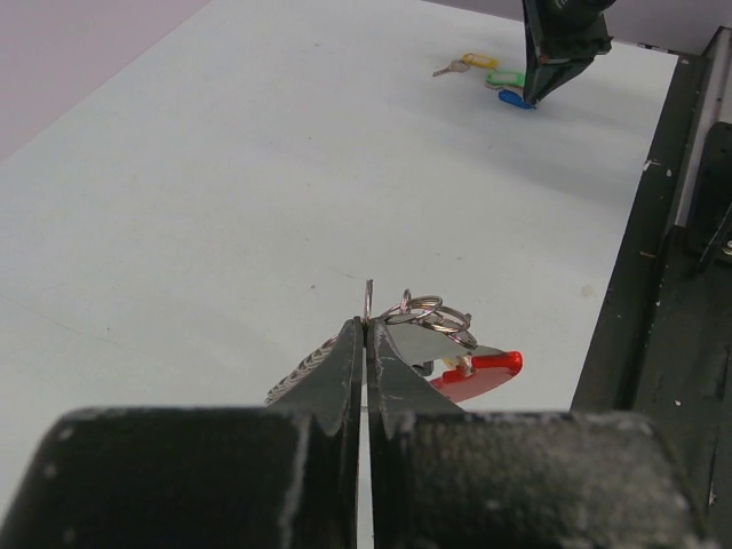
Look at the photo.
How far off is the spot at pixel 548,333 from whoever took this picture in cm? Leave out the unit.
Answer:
39.2
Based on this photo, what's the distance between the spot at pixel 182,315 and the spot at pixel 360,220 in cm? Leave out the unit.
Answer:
20.0
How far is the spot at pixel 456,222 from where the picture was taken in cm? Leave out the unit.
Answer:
46.2
